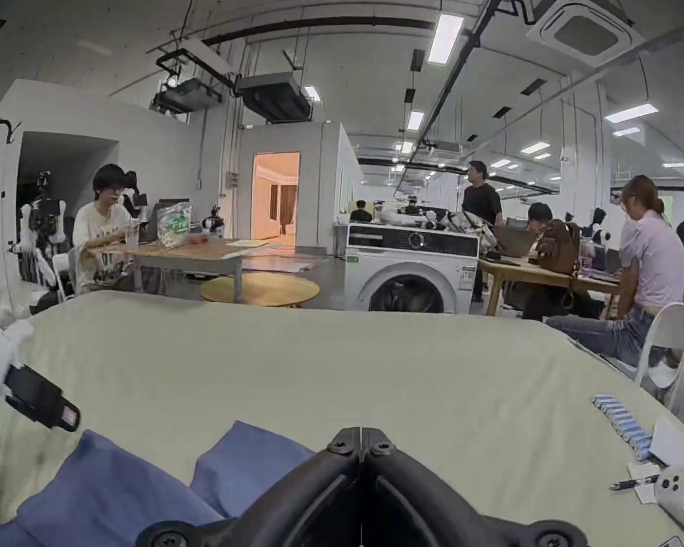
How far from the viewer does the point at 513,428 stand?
1.096 ft

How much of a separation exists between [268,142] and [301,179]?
121.4cm

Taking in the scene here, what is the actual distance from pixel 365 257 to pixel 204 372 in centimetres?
84.6

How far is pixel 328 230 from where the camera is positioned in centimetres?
622.4

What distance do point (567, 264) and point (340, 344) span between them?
1.157m

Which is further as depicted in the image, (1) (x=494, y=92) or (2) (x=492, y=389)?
(1) (x=494, y=92)

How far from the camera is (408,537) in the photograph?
0.161 feet

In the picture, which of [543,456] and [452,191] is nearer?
[543,456]

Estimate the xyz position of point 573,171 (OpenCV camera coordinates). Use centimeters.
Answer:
(506.0, -250.4, 452.5)

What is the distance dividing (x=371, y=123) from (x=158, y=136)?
16.735 feet

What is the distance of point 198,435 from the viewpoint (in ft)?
1.030

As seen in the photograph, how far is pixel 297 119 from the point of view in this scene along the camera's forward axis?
571.3 centimetres

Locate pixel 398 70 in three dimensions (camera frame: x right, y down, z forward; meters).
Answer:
(1.320, -5.215, 5.793)

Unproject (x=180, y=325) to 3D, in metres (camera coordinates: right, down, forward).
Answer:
(-0.465, 0.136, 0.703)

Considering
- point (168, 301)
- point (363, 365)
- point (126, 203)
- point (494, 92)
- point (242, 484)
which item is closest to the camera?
point (242, 484)

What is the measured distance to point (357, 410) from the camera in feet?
1.319

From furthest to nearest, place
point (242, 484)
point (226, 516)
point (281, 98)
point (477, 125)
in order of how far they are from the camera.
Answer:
point (477, 125), point (281, 98), point (242, 484), point (226, 516)

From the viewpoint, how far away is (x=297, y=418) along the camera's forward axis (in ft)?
1.230

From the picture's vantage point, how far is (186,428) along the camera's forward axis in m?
0.324

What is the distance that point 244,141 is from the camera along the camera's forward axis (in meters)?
5.856

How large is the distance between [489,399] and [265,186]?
6.637m

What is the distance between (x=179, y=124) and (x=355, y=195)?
4.674 m

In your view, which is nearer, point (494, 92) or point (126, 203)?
point (126, 203)
